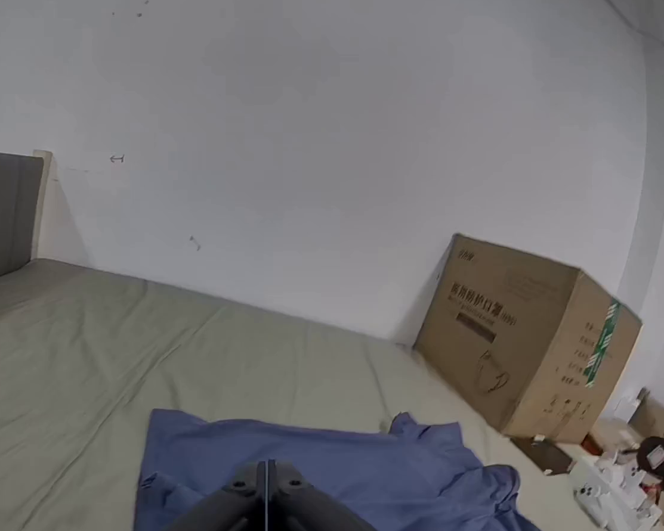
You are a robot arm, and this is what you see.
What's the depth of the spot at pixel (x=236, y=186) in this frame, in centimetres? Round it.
107cm.
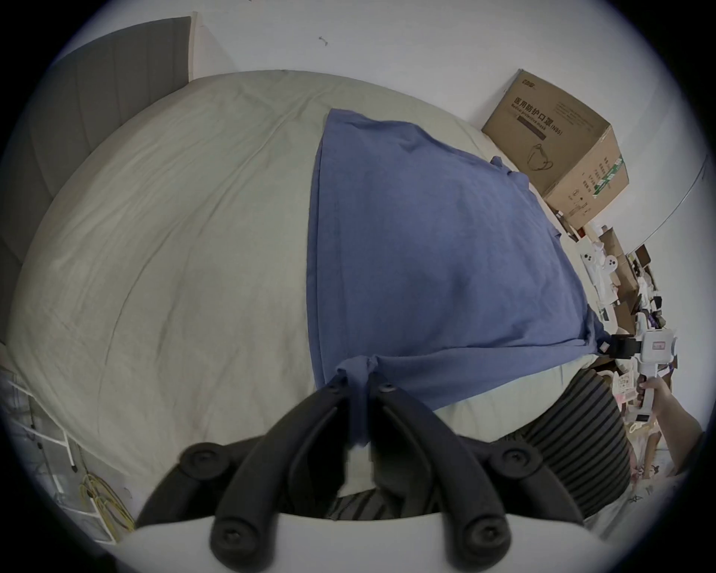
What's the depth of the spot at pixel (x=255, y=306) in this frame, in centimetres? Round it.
13cm.
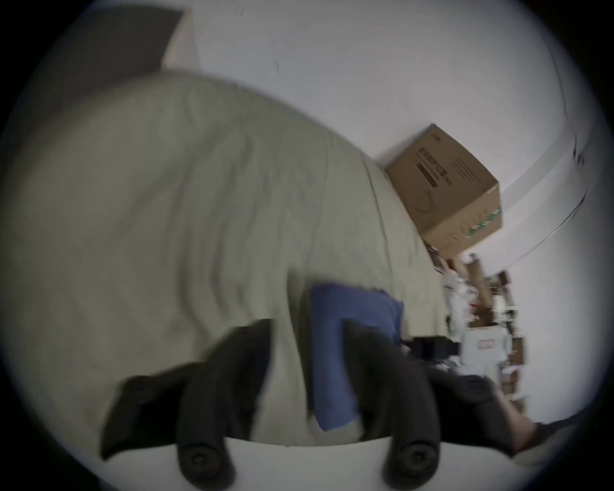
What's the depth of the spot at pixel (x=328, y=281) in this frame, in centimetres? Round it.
26cm.
